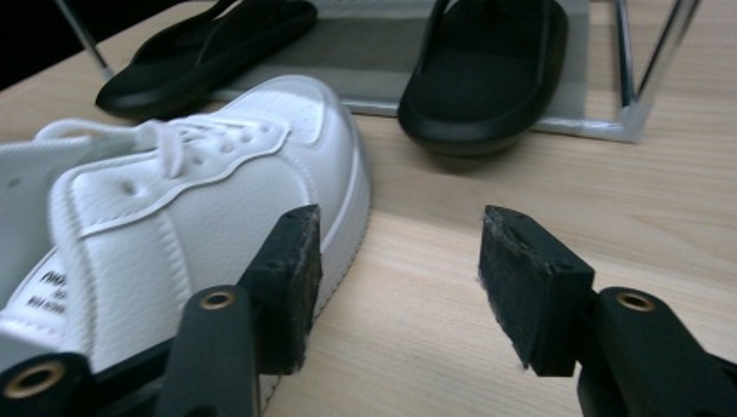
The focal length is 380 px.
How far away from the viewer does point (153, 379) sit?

0.061 m.

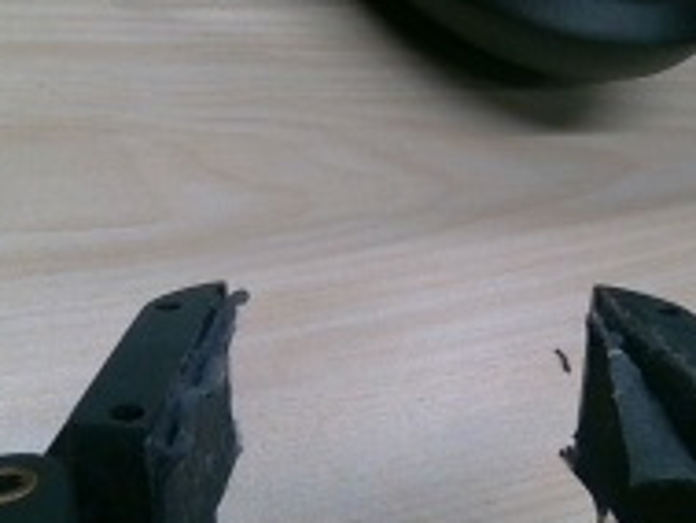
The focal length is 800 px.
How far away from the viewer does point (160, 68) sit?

0.194 m.

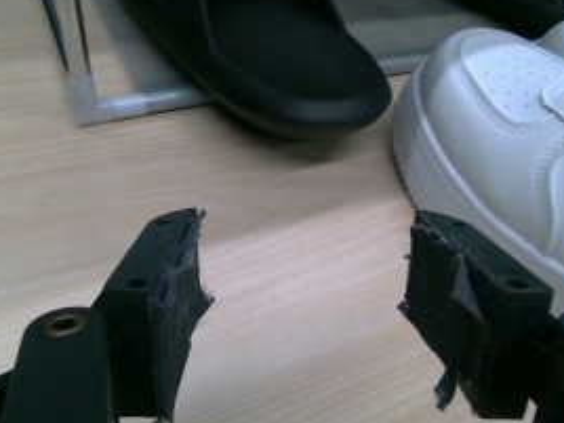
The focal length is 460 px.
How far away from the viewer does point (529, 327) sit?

0.073 m.

